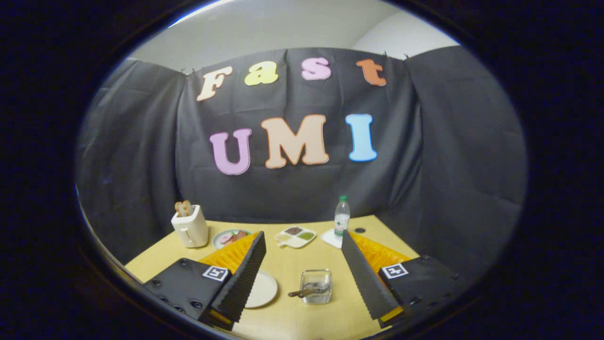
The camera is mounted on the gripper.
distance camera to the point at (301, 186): 89 cm.
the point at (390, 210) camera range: 84 cm.
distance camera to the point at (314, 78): 79 cm.
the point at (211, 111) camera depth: 84 cm.
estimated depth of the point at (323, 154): 86 cm.
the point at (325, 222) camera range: 81 cm.
